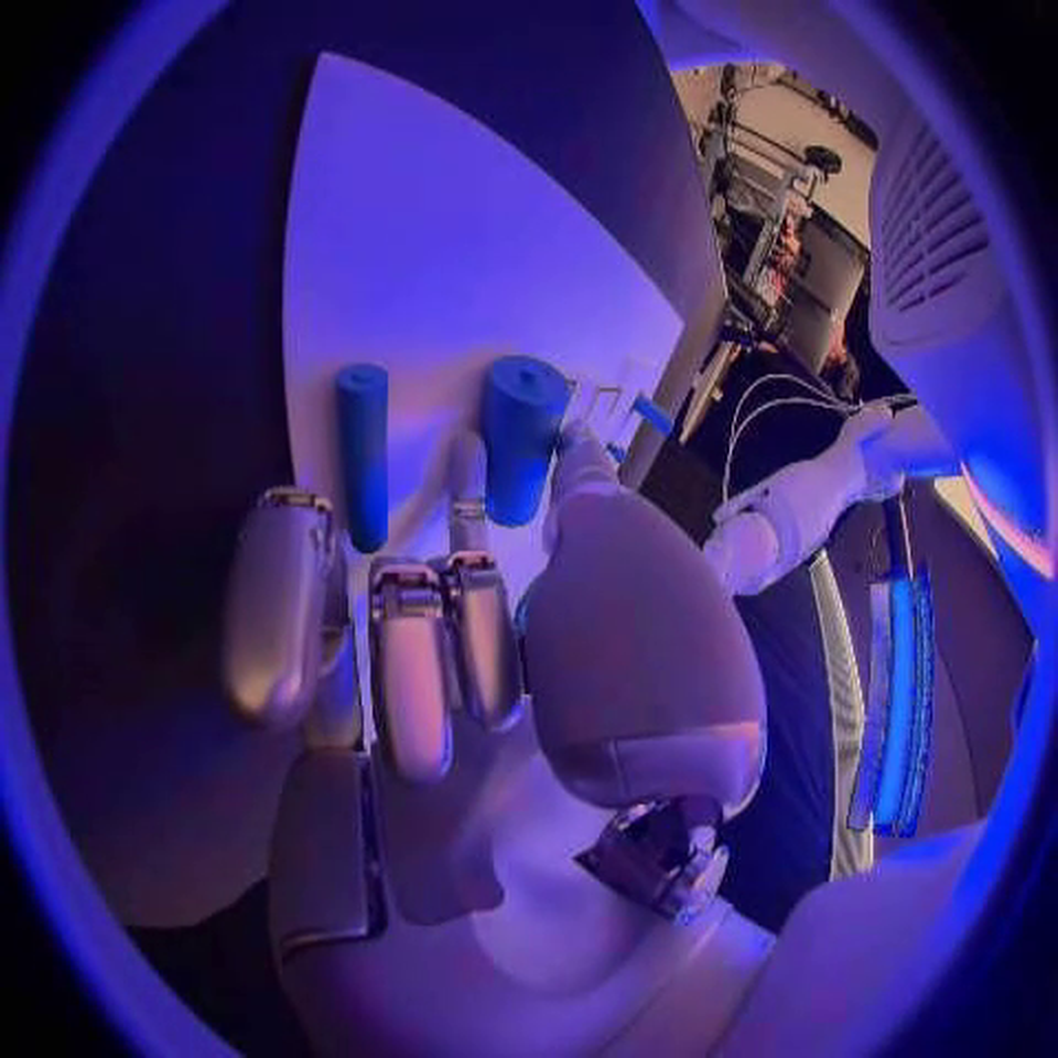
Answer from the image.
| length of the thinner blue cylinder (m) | 0.05 |
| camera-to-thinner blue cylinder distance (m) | 0.07 |
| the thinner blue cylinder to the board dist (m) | 0.05 |
